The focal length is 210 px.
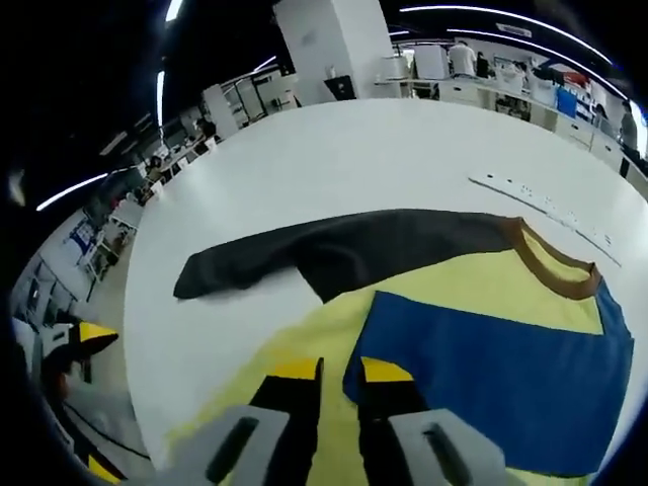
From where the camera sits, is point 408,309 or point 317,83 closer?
point 408,309

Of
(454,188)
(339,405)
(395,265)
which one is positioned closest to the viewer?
(339,405)

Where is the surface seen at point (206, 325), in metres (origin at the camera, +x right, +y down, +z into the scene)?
(-0.147, 0.076, 0.201)

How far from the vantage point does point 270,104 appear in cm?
467.0

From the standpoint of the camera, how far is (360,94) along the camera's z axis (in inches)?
76.09

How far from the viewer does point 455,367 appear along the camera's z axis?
11.7cm

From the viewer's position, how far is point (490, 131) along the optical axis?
358 millimetres

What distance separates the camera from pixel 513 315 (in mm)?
123

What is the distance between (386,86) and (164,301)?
9.478 ft

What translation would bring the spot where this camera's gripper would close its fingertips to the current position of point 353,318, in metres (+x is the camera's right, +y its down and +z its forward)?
(0.003, -0.007, 0.039)

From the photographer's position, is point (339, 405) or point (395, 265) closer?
point (339, 405)

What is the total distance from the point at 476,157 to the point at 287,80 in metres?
3.871

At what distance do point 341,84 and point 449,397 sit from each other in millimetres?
2662

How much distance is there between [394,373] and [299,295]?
127 millimetres

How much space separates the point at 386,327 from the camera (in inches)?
5.97

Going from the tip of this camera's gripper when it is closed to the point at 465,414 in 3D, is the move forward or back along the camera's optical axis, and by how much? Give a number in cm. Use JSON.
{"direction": "back", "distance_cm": 3.6}

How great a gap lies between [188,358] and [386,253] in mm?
241

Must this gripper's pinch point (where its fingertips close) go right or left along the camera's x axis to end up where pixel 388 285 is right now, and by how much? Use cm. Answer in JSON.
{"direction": "right", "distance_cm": 3.3}

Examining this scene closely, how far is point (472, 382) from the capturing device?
0.105m

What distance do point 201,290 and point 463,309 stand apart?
0.946 feet

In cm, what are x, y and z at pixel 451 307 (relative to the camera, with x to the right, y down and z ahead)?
(9.1, 3.8, 14.7)

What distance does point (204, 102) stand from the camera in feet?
12.337

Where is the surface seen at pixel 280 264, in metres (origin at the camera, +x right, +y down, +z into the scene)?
(-0.059, 0.007, 0.224)

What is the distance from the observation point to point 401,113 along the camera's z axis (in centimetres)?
53.2

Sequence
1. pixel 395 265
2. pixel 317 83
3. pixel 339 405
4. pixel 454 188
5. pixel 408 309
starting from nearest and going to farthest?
pixel 339 405
pixel 408 309
pixel 395 265
pixel 454 188
pixel 317 83

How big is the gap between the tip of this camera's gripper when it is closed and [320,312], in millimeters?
54

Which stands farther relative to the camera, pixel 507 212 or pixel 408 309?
pixel 507 212
